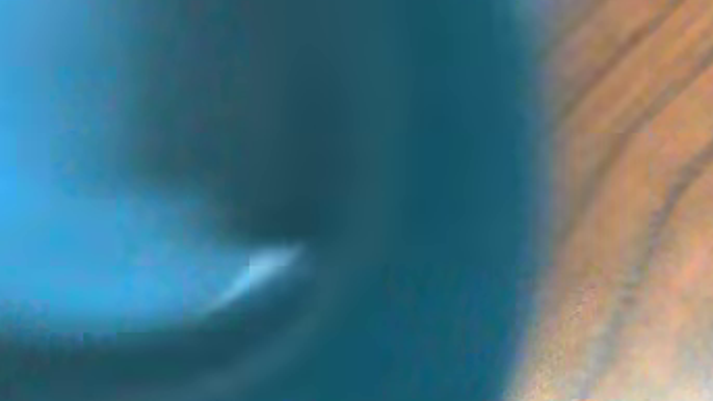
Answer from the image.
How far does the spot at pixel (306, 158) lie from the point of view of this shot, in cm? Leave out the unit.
13.1
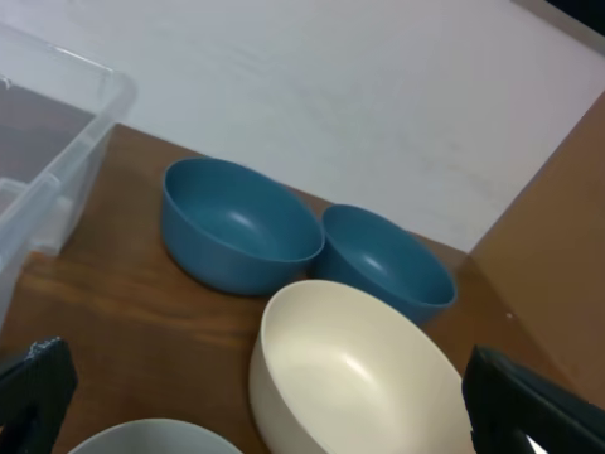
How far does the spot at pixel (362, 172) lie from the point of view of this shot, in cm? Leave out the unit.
65.0
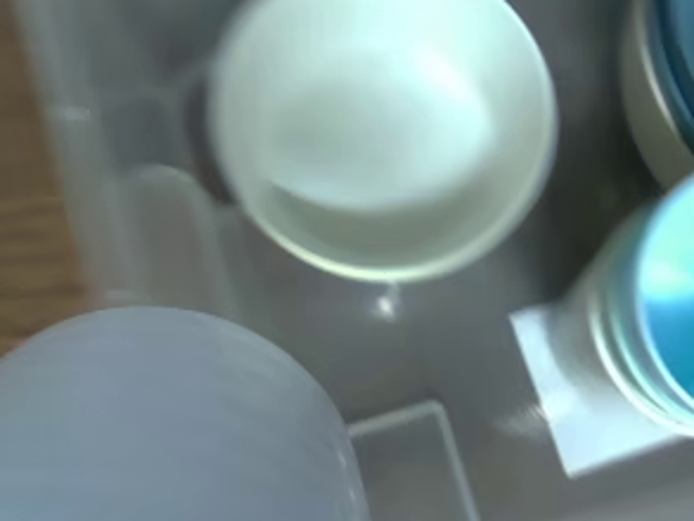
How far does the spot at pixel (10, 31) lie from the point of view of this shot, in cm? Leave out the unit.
35.8
